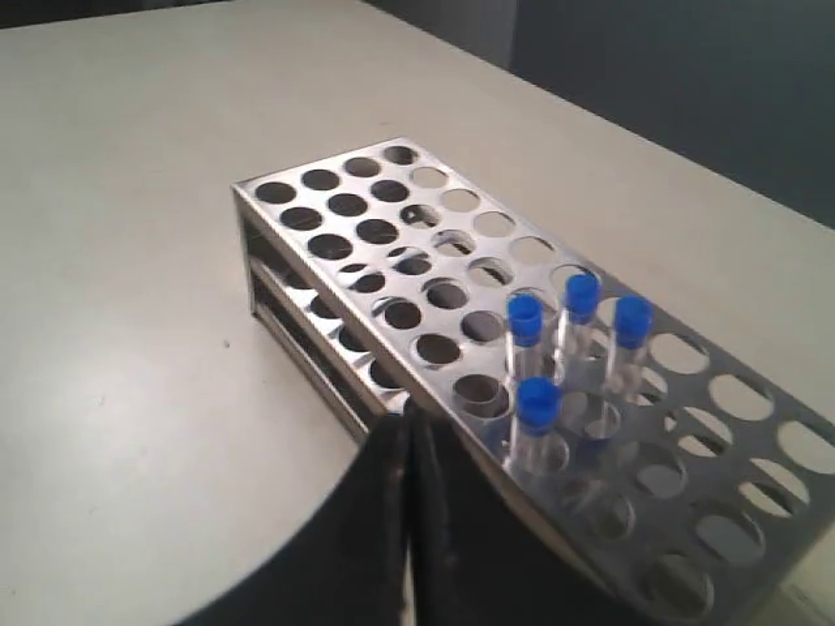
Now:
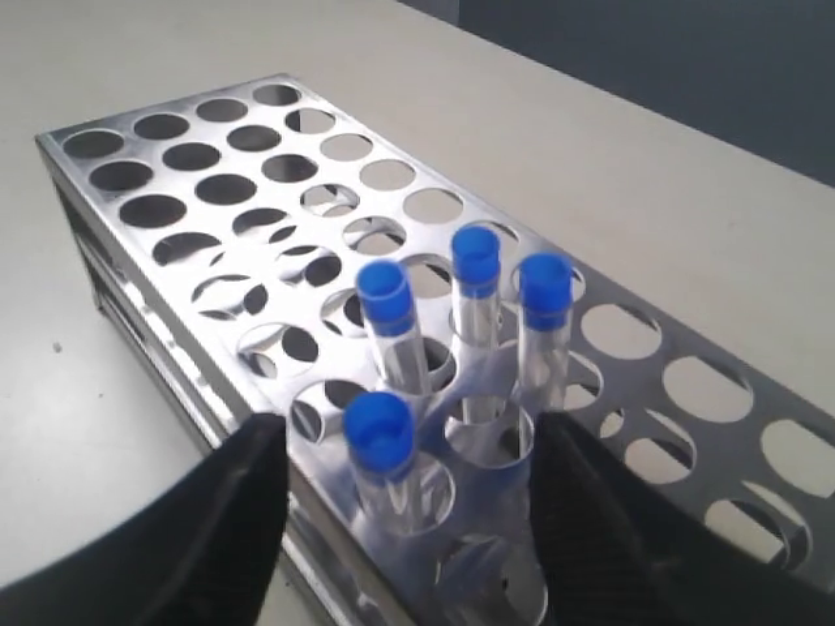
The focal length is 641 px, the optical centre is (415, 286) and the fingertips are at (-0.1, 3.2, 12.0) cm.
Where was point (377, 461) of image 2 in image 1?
[534, 420]
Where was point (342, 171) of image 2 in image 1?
[459, 220]
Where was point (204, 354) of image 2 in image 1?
[386, 353]
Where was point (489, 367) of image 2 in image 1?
[584, 372]
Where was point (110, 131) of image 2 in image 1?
[284, 182]
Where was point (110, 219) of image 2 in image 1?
[302, 252]
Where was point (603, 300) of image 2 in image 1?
[665, 330]
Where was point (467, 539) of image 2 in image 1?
[579, 481]
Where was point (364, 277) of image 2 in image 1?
[511, 305]
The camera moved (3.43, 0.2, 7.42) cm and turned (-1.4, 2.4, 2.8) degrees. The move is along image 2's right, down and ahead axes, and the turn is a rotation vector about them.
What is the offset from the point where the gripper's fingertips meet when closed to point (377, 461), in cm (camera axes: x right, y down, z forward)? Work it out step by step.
Same point in image 1: (534, 420)
Lens distortion: small
Corrected for the turn = (534, 420) rotated by (1.4, -2.4, -2.8) degrees = (512, 398)
Parallax in x = 512 - 377 = 135 px
Pixels from centre = 512 - 415 = 97 px
Depth = (focal length * move right - pixels from centre * move ahead) / parallax = (641 * 3.43 - 97 * 7.42) / 135 = (2198.63 - 719.74) / 135 = 1478.89 / 135 = 11.0 cm
Right of the camera = (x - centre x) * depth / focal length = (377 - 415) * 11.0 / 641 = -0.7 cm
Down from the camera = (y - centre y) * depth / focal length = (461 - 286) * 11.0 / 641 = 3.0 cm
Offset = (right, down, depth) - fingertips = (-0.7, 3.0, 11.0) - (-0.1, 3.2, 12.0) = (-0.6, -0.2, -1.0) cm
Is that point where the fingertips would close? yes
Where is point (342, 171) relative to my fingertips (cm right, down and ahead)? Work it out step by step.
Same point in image 1: (459, 220)
Lens distortion: small
Corrected for the turn = (459, 220) rotated by (1.4, -2.4, -2.8) degrees = (429, 203)
Parallax in x = 429 - 342 = 87 px
Pixels from centre = 429 - 415 = 14 px
Depth = (focal length * move right - pixels from centre * move ahead) / parallax = (641 * 3.43 - 14 * 7.42) / 87 = (2198.63 - 103.88) / 87 = 2094.75 / 87 = 24.1 cm
Right of the camera = (x - centre x) * depth / focal length = (342 - 415) * 24.1 / 641 = -2.7 cm
Down from the camera = (y - centre y) * depth / focal length = (171 - 286) * 24.1 / 641 = -4.3 cm
Offset = (right, down, depth) - fingertips = (-2.7, -4.3, 24.1) - (-0.1, 3.2, 12.0) = (-2.6, -7.5, 12.1) cm
Is that point where the fingertips would close? no
